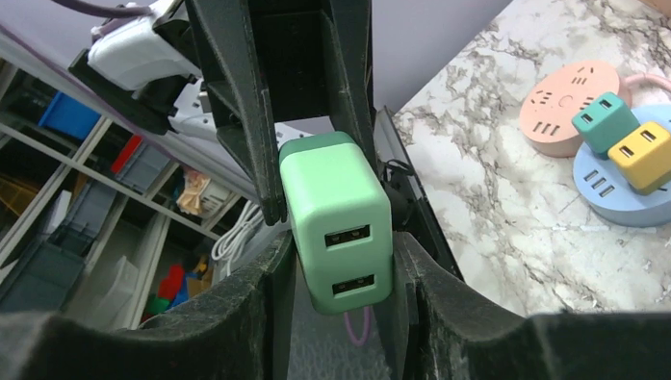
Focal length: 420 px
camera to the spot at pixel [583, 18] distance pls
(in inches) roughly 20.1 in
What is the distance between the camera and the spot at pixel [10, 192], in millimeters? roughly 2187 mm
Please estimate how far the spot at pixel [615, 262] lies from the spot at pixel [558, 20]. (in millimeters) roughly 365 mm
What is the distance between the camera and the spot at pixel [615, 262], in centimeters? roughly 33.6 cm
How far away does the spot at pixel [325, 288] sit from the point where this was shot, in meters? roughly 0.120 m
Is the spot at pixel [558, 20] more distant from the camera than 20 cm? yes
